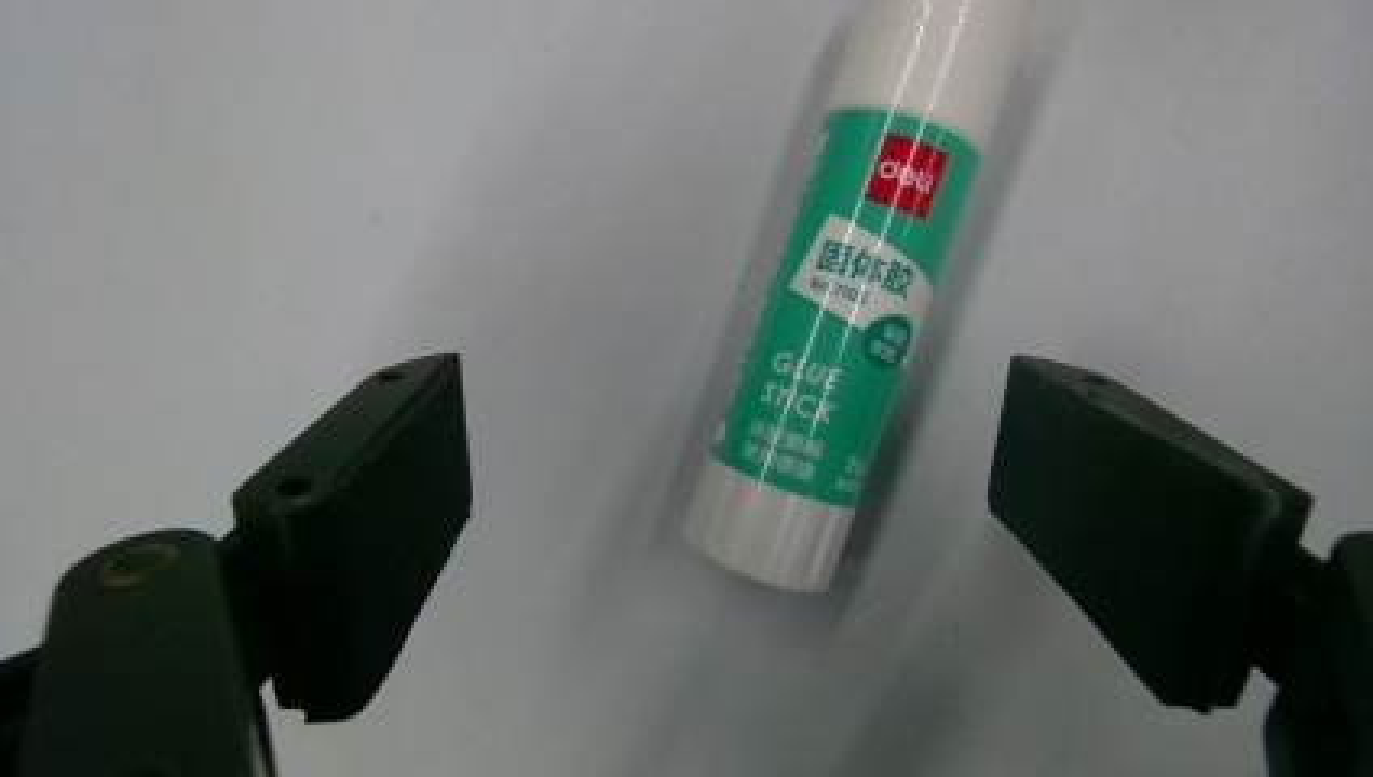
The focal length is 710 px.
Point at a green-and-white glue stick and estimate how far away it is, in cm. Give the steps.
Location: (927, 66)
Edges: (780, 252), (927, 302)
Size in pixels = √((927 − 780)² + (302 − 252)²) = 155 px
Physical size ≈ 2.3 cm
Depth = focal length × physical size ÷ size in pixels = 710 × 2.3 ÷ 155 = 10.5 cm
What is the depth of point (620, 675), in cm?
13.4
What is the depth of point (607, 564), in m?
0.14
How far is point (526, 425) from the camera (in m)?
0.14
